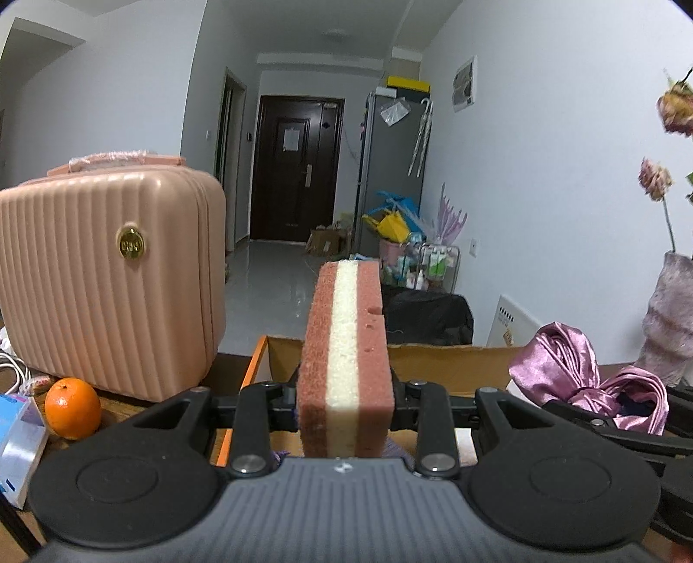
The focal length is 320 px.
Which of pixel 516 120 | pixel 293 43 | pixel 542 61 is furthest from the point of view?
pixel 293 43

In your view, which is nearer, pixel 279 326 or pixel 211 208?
pixel 211 208

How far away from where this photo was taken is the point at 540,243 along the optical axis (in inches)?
42.19

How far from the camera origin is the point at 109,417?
10.05 inches

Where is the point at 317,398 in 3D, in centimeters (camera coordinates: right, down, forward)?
(-0.8, 3.3, 9.6)

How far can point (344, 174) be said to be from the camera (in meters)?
4.41

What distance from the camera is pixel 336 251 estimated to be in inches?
161.16

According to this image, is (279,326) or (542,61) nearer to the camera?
(542,61)

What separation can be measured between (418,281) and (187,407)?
1886 mm

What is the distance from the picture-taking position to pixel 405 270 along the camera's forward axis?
2.19 metres

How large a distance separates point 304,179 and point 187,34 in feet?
9.10

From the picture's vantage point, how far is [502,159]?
4.472 ft

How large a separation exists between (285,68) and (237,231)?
241.9 cm

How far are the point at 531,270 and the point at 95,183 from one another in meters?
1.33

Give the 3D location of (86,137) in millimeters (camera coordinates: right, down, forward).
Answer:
(-2283, -1348, 1932)

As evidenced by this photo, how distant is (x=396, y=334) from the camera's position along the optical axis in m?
1.07

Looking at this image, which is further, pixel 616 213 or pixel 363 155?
pixel 363 155

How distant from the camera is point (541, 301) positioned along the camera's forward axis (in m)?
1.05

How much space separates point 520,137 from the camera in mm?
1177

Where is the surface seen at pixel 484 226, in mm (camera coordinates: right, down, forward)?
(731, -334, 1564)

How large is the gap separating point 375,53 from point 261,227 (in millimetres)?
2931

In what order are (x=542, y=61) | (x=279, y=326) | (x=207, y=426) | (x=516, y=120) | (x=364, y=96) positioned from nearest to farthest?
(x=207, y=426)
(x=542, y=61)
(x=516, y=120)
(x=279, y=326)
(x=364, y=96)

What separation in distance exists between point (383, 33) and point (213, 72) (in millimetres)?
1854
